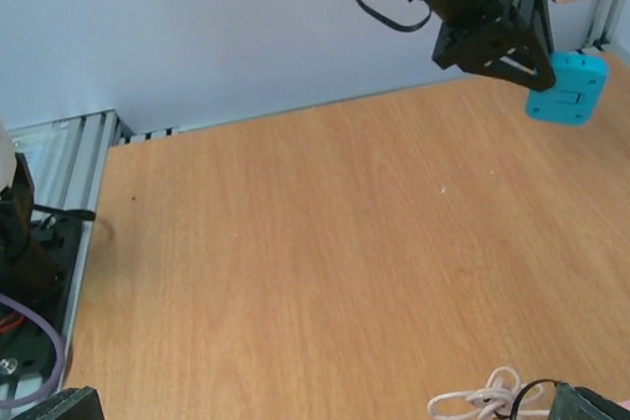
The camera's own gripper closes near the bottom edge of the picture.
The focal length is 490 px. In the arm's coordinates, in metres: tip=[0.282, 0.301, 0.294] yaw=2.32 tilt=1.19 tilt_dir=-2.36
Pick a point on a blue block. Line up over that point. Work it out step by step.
Blue block: pixel (567, 102)
Spot straight below the gripper: below the image
Error right in the image ≈ 0.195 m
Error up in the image ≈ 0.330 m
Image right, in the arm's axes = (cos(yaw), sin(yaw)) = (cos(2.32), sin(2.32)) = (-0.681, 0.732)
Image up, in the arm's axes = (-sin(yaw), cos(yaw)) = (-0.732, -0.681)
Move = error right × image right + error up × image up = 0.195 × (-0.681, 0.732) + 0.330 × (-0.732, -0.681) = (-0.374, -0.082) m
New position = tip + move = (0.282, 0.301) + (-0.374, -0.082) = (-0.092, 0.219) m
Distance to move = √((-0.374)² + (-0.082)²) = 0.383 m
Lined up before the move (within 0.02 m)? 0.383 ≥ 0.02, so no
